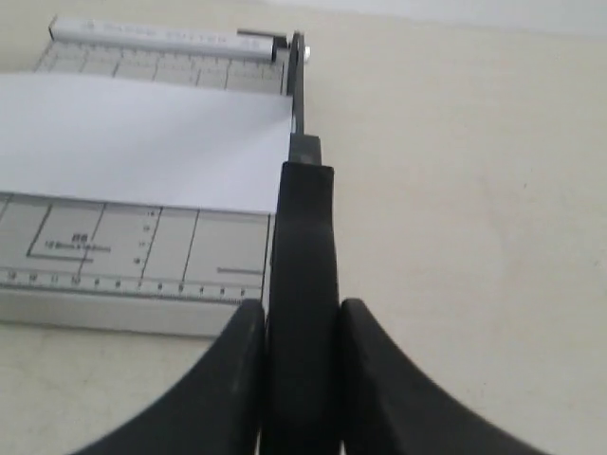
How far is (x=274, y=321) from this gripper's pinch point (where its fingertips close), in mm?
24

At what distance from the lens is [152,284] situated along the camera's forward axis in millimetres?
228

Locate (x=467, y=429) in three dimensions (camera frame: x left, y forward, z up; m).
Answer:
(-0.022, 0.063, -0.030)

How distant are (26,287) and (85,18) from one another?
1.018ft

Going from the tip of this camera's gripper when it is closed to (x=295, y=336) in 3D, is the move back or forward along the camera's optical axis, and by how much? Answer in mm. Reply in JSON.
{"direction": "back", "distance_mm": 25}

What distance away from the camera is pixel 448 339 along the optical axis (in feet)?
0.870

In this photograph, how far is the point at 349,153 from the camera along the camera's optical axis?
1.163 ft

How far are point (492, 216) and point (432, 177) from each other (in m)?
0.050

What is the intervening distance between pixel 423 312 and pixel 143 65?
254mm

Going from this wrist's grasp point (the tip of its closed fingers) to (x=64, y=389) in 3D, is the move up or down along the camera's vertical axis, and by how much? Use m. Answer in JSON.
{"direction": "down", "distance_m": 0.057}

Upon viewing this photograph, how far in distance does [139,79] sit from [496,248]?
0.268m

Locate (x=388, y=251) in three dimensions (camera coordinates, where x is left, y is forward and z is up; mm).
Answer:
(-55, 300, -28)

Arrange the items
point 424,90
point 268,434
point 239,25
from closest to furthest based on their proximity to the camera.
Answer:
point 268,434 → point 424,90 → point 239,25

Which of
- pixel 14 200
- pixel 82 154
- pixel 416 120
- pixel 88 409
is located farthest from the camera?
pixel 416 120

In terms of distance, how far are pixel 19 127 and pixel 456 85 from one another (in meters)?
0.345

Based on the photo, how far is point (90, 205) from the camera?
0.254 m

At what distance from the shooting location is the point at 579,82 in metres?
0.444

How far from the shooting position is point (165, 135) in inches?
11.53

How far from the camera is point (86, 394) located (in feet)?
0.753

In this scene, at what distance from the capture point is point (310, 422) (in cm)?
8.1

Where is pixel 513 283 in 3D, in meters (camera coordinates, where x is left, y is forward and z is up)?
(-0.131, 0.293, -0.047)

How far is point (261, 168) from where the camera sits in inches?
11.13

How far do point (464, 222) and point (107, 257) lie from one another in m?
0.226

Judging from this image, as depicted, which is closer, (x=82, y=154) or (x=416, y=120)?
(x=82, y=154)

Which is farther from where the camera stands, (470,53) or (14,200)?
(470,53)

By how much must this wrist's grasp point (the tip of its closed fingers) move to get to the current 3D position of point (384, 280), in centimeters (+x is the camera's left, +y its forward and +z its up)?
(-5.1, 16.6, -1.2)
